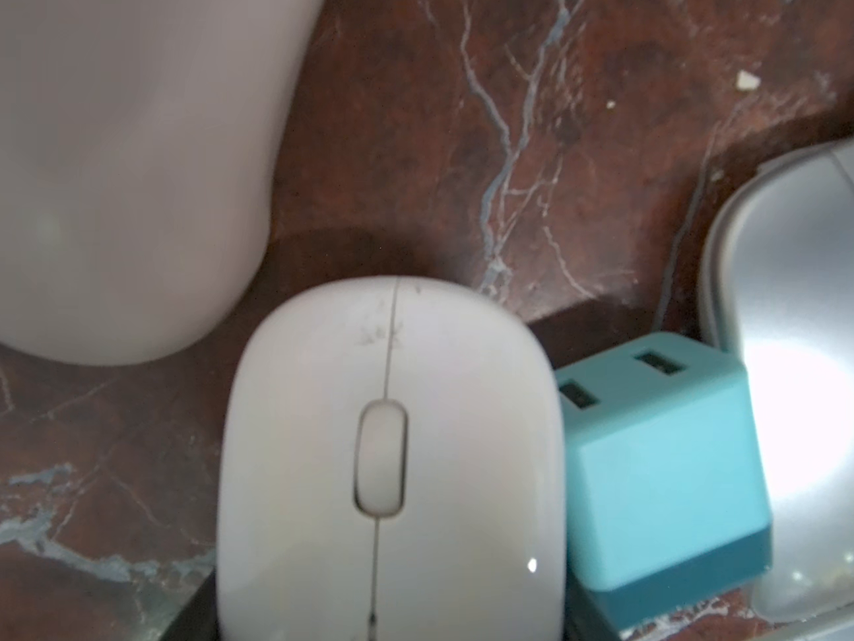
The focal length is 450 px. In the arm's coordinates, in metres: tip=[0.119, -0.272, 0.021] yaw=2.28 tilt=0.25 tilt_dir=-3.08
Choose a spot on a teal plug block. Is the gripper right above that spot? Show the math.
Teal plug block: pixel (666, 480)
Where the gripper would land: (384, 534)
Error right in the picture ≈ 0.049 m
Error up in the picture ≈ 0.026 m
Picture right, in the arm's axes = (cos(yaw), sin(yaw)) = (cos(2.28), sin(2.28)) = (-0.651, 0.759)
Picture up, in the arm's axes = (-sin(yaw), cos(yaw)) = (-0.759, -0.651)
Move = error right × picture right + error up × picture up = 0.049 × (-0.651, 0.759) + 0.026 × (-0.759, -0.651) = (-0.052, 0.020) m
Target = tip + move = (0.119, -0.272) + (-0.052, 0.020) = (0.067, -0.252) m
Distance to move = √((-0.052)² + 0.020²) = 0.056 m
Lined up (within 0.02 m)? 0.056 ≥ 0.02, so no
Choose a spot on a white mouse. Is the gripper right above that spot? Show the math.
White mouse: pixel (393, 546)
Where the gripper would land: (384, 534)
Error right in the picture ≈ -0.003 m
Error up in the picture ≈ 0.027 m, after correcting for the viewing angle (in raw pixels, the point is below the landing spot)
Picture right, in the arm's axes = (cos(yaw), sin(yaw)) = (cos(2.28), sin(2.28)) = (-0.651, 0.759)
Picture up, in the arm's axes = (-sin(yaw), cos(yaw)) = (-0.759, -0.651)
Move = error right × picture right + error up × picture up = -0.003 × (-0.651, 0.759) + 0.027 × (-0.759, -0.651) = (-0.019, -0.020) m
Target = tip + move = (0.119, -0.272) + (-0.019, -0.020) = (0.100, -0.292) m
Distance to move = √((-0.019)² + (-0.020)²) = 0.028 m
Lined up (within 0.02 m)? 0.028 ≥ 0.02, so no
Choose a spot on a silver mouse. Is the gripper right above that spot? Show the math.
Silver mouse: pixel (851, 287)
Where the gripper would land: (384, 534)
Error right in the picture ≈ 0.086 m
Error up in the picture ≈ 0.058 m
Picture right, in the arm's axes = (cos(yaw), sin(yaw)) = (cos(2.28), sin(2.28)) = (-0.651, 0.759)
Picture up, in the arm's axes = (-sin(yaw), cos(yaw)) = (-0.759, -0.651)
Move = error right × picture right + error up × picture up = 0.086 × (-0.651, 0.759) + 0.058 × (-0.759, -0.651) = (-0.100, 0.028) m
Target = tip + move = (0.119, -0.272) + (-0.100, 0.028) = (0.019, -0.244) m
Distance to move = √((-0.100)² + 0.028²) = 0.104 m
Lined up (within 0.02 m)? 0.104 ≥ 0.02, so no
